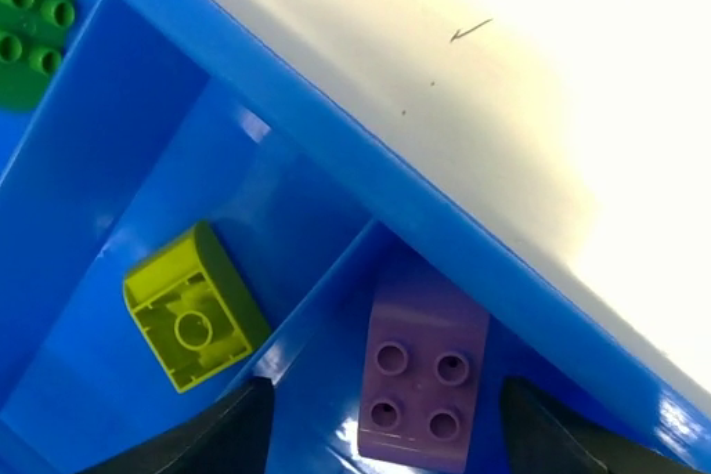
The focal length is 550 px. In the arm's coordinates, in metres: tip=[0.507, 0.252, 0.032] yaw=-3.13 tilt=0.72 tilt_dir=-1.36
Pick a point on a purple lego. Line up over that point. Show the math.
Purple lego: pixel (426, 342)
Going straight down, the gripper lands at: (384, 386)
Gap right in the image ≈ 0.011 m
Gap up in the image ≈ 0.013 m
Image right, in the arm's axes = (cos(yaw), sin(yaw)) = (cos(-3.13), sin(-3.13)) = (-1.000, -0.012)
Image up, in the arm's axes = (-sin(yaw), cos(yaw)) = (0.012, -1.000)
Move = gap right * image right + gap up * image up = 0.011 * (-1.000, -0.012) + 0.013 * (0.012, -1.000) = (-0.011, -0.013) m
Target = tip + move = (0.507, 0.252) + (-0.011, -0.013) = (0.496, 0.239) m
Length of the move = sqrt((-0.011)^2 + (-0.013)^2) = 0.017 m
Already lined up (within 0.02 m)? 0.017 < 0.02, so yes
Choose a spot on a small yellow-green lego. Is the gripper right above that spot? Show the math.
Small yellow-green lego: pixel (201, 322)
Going straight down, the gripper lands at: (384, 386)
Gap right in the image ≈ -0.066 m
Gap up in the image ≈ 0.013 m
Image right, in the arm's axes = (cos(yaw), sin(yaw)) = (cos(-3.13), sin(-3.13)) = (-1.000, -0.012)
Image up, in the arm's axes = (-sin(yaw), cos(yaw)) = (0.012, -1.000)
Move = gap right * image right + gap up * image up = -0.066 * (-1.000, -0.012) + 0.013 * (0.012, -1.000) = (0.066, -0.012) m
Target = tip + move = (0.507, 0.252) + (0.066, -0.012) = (0.573, 0.240) m
Length of the move = sqrt(0.066^2 + (-0.012)^2) = 0.067 m
Lined up (within 0.02 m)? 0.067 >= 0.02, so no
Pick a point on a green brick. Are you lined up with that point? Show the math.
Green brick: pixel (7, 21)
Going straight down, the gripper lands at: (384, 386)
Gap right in the image ≈ -0.118 m
Gap up in the image ≈ 0.106 m
Image right, in the arm's axes = (cos(yaw), sin(yaw)) = (cos(-3.13), sin(-3.13)) = (-1.000, -0.012)
Image up, in the arm's axes = (-sin(yaw), cos(yaw)) = (0.012, -1.000)
Move = gap right * image right + gap up * image up = -0.118 * (-1.000, -0.012) + 0.106 * (0.012, -1.000) = (0.119, -0.105) m
Target = tip + move = (0.507, 0.252) + (0.119, -0.105) = (0.626, 0.147) m
Length of the move = sqrt(0.119^2 + (-0.105)^2) = 0.159 m
Lined up (within 0.02 m)? 0.159 >= 0.02, so no
